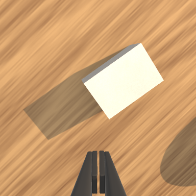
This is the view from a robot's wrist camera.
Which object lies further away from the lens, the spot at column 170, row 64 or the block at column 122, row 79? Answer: The spot at column 170, row 64.
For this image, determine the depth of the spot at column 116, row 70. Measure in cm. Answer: 13.5 centimeters.
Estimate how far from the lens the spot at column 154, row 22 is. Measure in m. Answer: 0.157 meters.
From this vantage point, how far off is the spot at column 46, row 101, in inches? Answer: 6.2 inches.
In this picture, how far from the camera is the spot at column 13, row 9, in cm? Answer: 14.2 centimeters.
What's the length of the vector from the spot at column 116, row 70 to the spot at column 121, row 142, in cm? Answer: 6.4 centimeters.
